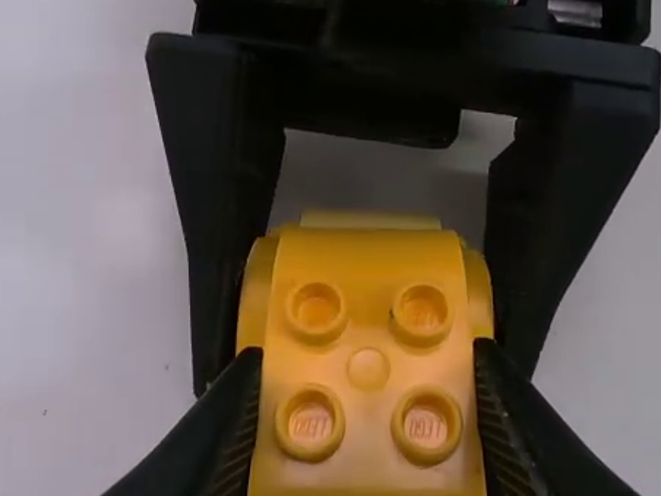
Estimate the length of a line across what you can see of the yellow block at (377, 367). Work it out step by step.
Physical span ≈ 3.1 cm
Edge pixels: (263, 367), (471, 367)
Span in pixels = 471 − 263 = 208 px
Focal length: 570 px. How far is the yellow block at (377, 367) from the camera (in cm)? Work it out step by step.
Depth = focal length × physical span / span in pixels = 570 × 3.1 / 208 = 8.5 cm
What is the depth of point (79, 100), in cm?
19.0
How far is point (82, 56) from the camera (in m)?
0.202
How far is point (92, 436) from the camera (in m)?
0.131
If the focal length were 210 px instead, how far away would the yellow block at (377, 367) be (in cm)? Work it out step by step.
Depth = focal length × physical span / span in pixels = 210 × 3.1 / 208 = 3.1 cm
